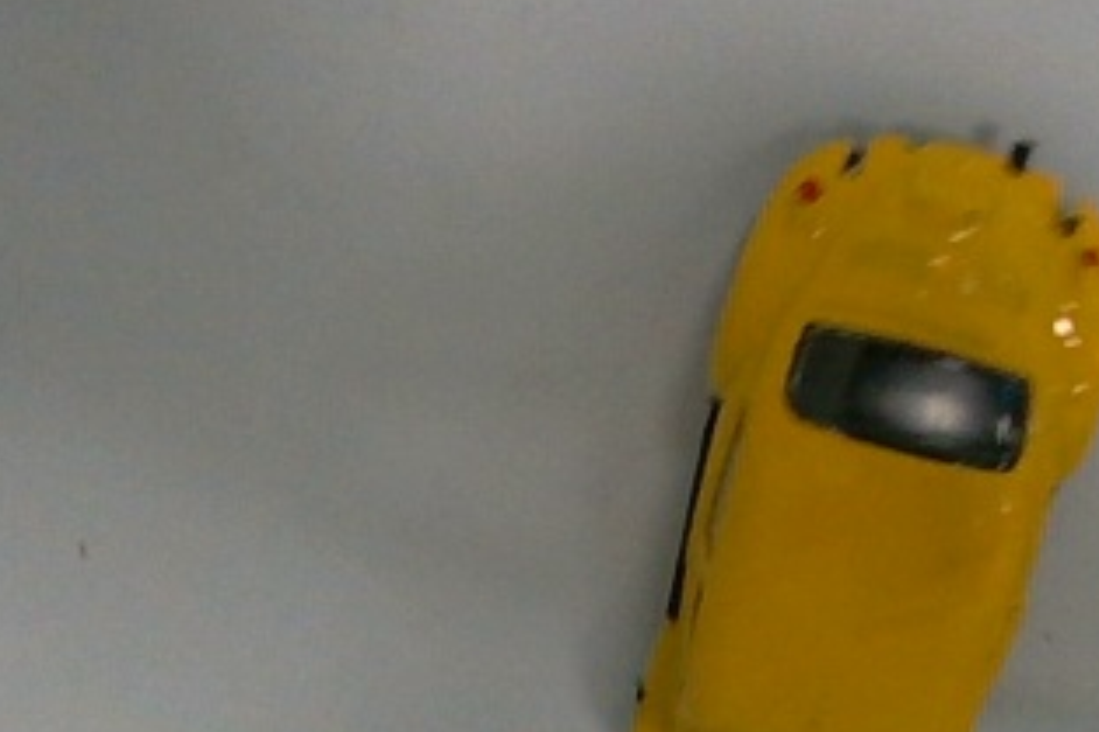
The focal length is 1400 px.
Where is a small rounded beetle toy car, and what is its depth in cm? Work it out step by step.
Position in the image: (918, 327)
Opposite edges: (702, 454), (1041, 539)
Span in pixels = sqrt((1041 - 702)**2 + (539 - 454)**2) = 349 px
Real span ~ 4.1 cm
Depth = focal length * real span / span in pixels = 1400 * 4.1 / 349 = 16.4 cm
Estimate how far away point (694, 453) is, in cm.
19.4
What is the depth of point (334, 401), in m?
0.20
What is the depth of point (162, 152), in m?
0.18
